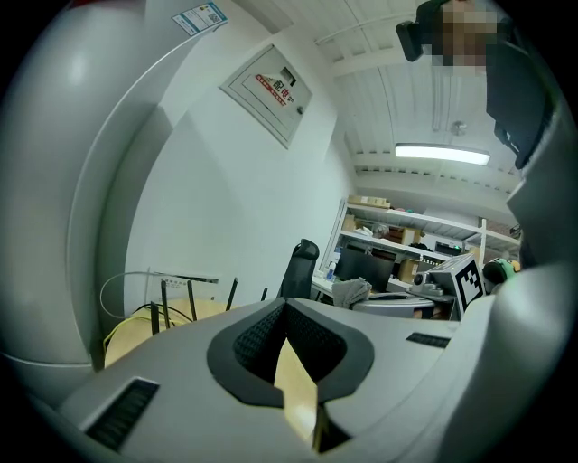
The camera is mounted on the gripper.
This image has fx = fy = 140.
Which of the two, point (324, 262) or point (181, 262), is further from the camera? Point (324, 262)
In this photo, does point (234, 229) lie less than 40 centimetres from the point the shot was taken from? No
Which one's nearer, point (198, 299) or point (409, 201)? Point (198, 299)
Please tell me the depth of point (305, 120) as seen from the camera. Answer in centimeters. Approx. 79.3 centimetres
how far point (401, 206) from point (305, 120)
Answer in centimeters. Approx. 279.4 centimetres
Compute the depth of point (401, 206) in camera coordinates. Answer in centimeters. Approx. 235.0 centimetres
